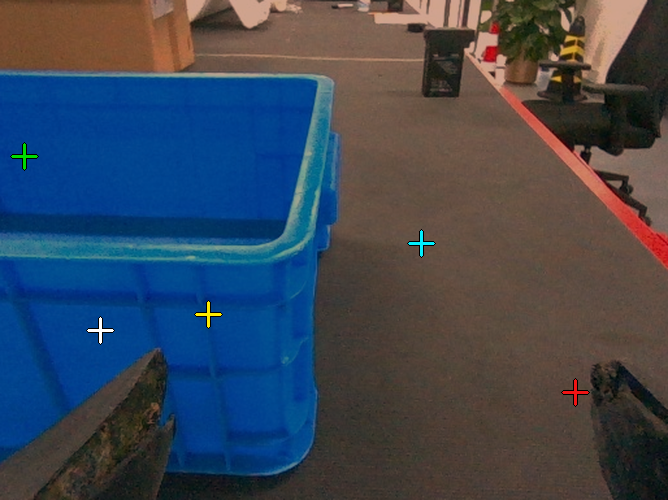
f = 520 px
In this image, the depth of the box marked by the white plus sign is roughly 0.258 m.
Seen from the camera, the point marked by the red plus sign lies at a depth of 0.386 m.
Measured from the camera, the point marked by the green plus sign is 0.543 m away.
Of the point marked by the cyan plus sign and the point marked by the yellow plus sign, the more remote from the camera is the point marked by the cyan plus sign.
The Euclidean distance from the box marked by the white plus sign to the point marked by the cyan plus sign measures 0.388 m.
